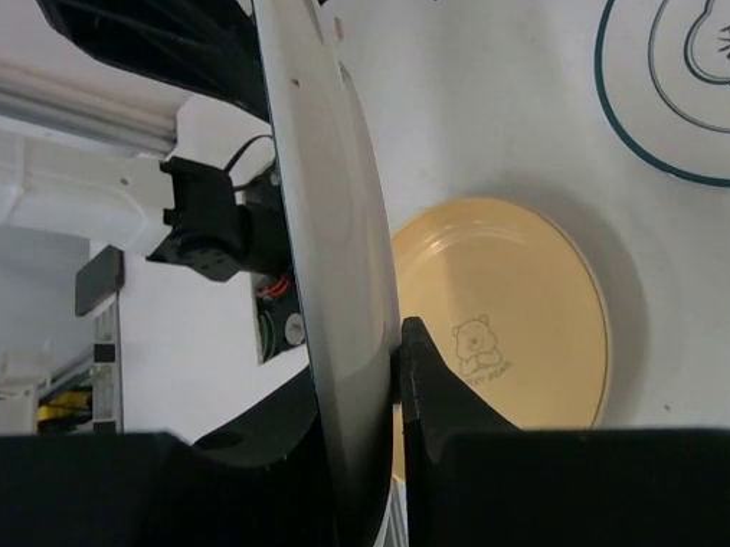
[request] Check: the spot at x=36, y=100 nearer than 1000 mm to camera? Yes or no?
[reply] yes
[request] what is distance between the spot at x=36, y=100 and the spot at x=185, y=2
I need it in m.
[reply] 0.693 m
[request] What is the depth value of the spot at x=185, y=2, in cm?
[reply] 15.2 cm
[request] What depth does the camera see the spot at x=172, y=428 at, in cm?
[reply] 71.8 cm
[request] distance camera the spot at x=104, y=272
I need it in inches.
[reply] 37.1 in
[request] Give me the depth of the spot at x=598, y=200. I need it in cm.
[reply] 33.8 cm
